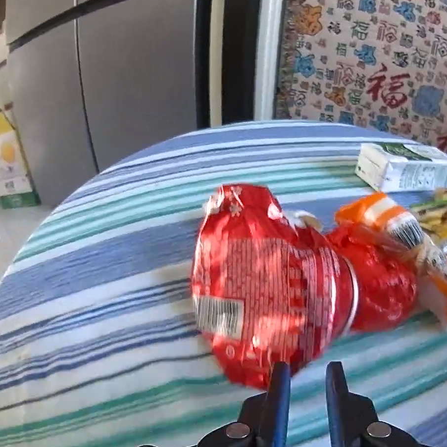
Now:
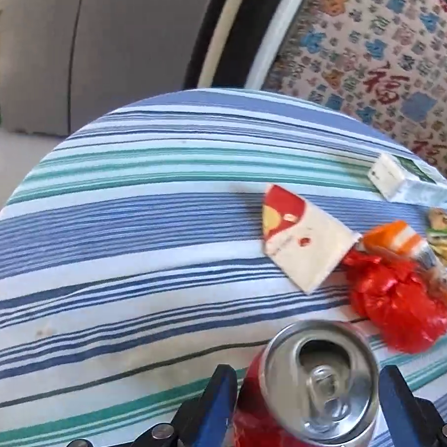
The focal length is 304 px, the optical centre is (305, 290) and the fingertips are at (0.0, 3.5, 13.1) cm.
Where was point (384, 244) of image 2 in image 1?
[356, 221]
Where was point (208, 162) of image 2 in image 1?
[180, 196]
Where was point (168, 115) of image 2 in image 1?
[147, 165]
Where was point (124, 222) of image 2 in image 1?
[95, 262]
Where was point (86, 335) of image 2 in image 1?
[51, 356]
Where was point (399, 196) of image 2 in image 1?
[391, 184]
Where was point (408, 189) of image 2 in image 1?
[398, 173]
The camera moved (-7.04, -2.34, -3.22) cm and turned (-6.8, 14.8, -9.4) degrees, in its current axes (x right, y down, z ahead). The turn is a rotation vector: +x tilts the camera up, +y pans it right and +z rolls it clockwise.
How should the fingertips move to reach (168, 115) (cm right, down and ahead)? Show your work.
Same point in image 1: (147, 165)
Lens distortion: large, but it has little effect on this depth
Without the rotation = (147, 165) rotated by (6.8, -14.8, 9.4) degrees = (46, 51)
Disparity in x = 46 - 168 = -122 px
Pixels from centre = 46 - 305 = -259 px
Depth = (focal length * move right - pixels from centre * move ahead) / disparity = (304 * (-7.04) - (-259) * (-3.22)) / (-122) = (-2140.16 - 833.98) / (-122) = -2974.14 / (-122) = 24.4 cm
Right of the camera ≈ -13.7 cm
Down from the camera ≈ -17.5 cm
Offset = (right, down, depth) - fingertips = (-13.7, -17.5, 24.4) - (0.0, 3.5, 13.1) = (-13.7, -21.0, 11.3) cm
Between the fingers? no
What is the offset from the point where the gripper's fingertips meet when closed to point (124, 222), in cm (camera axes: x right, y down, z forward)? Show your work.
Same point in image 1: (95, 262)
Lens distortion: too large to triangulate
Depth by eye ≈ 16.1 cm
Right of the camera ≈ -11.2 cm
Down from the camera ≈ -4.2 cm
Offset = (right, down, depth) - fingertips = (-11.2, -4.2, 16.1) - (0.0, 3.5, 13.1) = (-11.2, -7.7, 3.0) cm
Between the fingers? no
